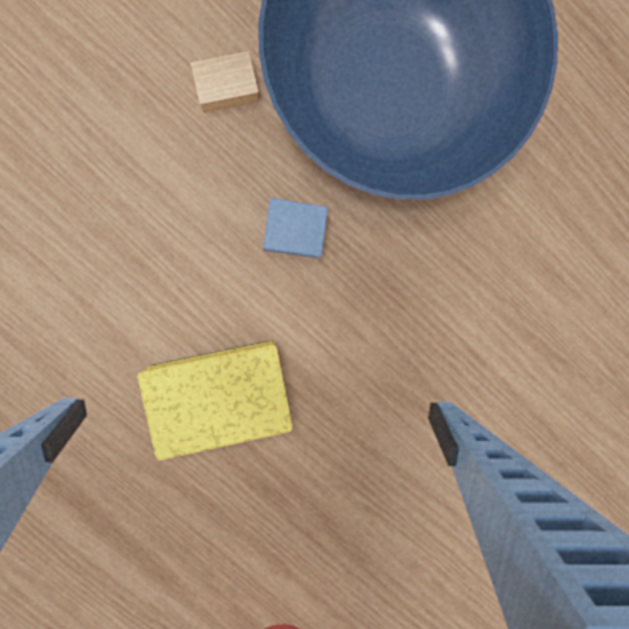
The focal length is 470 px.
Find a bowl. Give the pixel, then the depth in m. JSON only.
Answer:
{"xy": [408, 60], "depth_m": 0.347}

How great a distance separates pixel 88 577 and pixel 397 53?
44.8 cm

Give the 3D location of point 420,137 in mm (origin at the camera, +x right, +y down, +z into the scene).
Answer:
(78, -130, 349)

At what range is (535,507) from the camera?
0.08m

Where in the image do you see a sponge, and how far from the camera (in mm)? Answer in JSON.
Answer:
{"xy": [215, 400], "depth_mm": 312}

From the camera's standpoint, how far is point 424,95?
34.9 cm

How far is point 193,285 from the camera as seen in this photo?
0.34 m

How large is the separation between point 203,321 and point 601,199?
0.32 meters

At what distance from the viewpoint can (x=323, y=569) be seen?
1.199ft

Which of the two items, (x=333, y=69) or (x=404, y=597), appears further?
(x=404, y=597)

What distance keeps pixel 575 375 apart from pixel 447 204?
0.561 ft

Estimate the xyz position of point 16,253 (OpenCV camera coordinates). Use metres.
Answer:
(-0.210, -0.043, 0.325)

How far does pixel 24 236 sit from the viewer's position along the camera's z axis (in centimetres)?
32.5

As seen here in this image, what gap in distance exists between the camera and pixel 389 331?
0.36 meters

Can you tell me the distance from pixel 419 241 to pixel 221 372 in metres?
0.18

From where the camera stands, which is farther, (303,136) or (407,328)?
(407,328)

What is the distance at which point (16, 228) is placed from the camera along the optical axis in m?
0.32

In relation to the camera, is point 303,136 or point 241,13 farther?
point 241,13

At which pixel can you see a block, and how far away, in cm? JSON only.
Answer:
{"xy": [295, 228], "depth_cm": 32.5}

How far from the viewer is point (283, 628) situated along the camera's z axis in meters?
0.36
